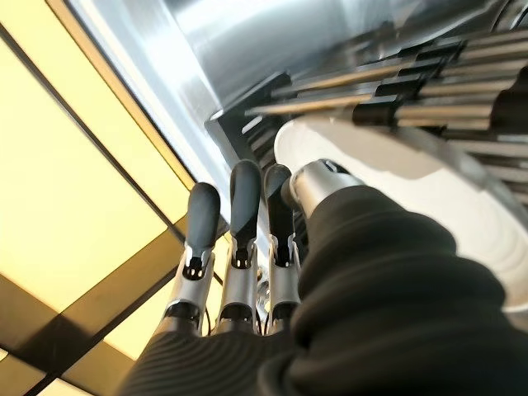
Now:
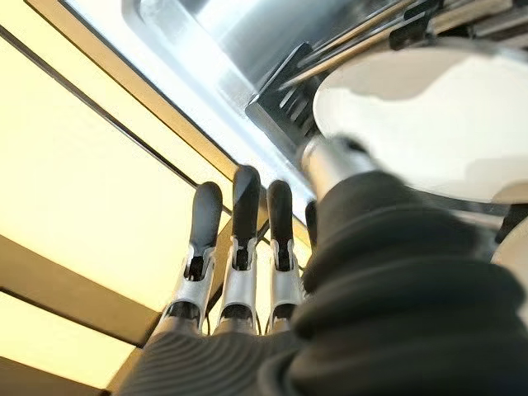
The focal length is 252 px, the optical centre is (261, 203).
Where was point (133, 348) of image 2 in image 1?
hidden
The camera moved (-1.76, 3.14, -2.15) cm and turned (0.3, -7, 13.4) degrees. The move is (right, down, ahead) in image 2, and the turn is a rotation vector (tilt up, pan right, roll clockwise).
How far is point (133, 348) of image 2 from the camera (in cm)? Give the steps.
Same point in image 1: hidden, so can't triangulate
Depth ~ 35.0 cm
